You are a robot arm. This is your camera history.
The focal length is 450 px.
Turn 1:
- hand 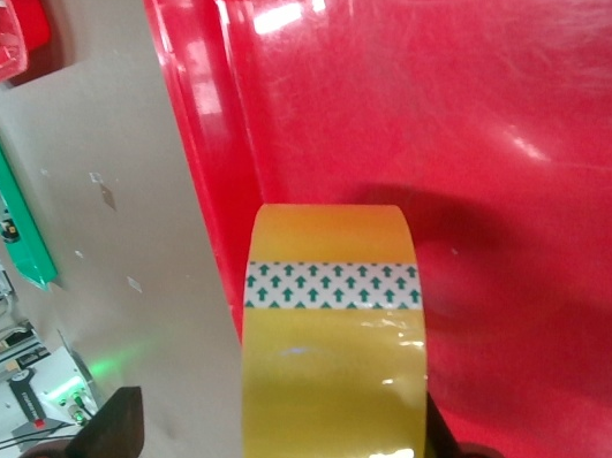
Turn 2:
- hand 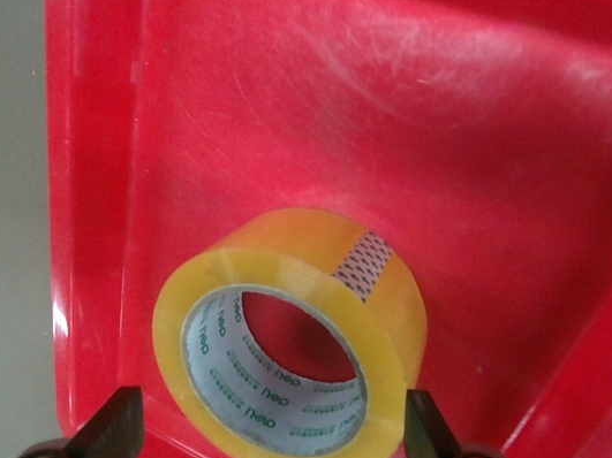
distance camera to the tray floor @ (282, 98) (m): 0.185
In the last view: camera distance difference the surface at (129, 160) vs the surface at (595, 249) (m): 0.064
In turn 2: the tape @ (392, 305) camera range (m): 0.165
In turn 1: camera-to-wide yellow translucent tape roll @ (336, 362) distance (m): 0.117
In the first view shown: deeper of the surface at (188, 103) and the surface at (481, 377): surface at (188, 103)
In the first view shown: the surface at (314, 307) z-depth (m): 0.120
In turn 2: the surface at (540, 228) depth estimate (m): 0.165
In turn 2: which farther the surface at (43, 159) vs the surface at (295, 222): surface at (43, 159)
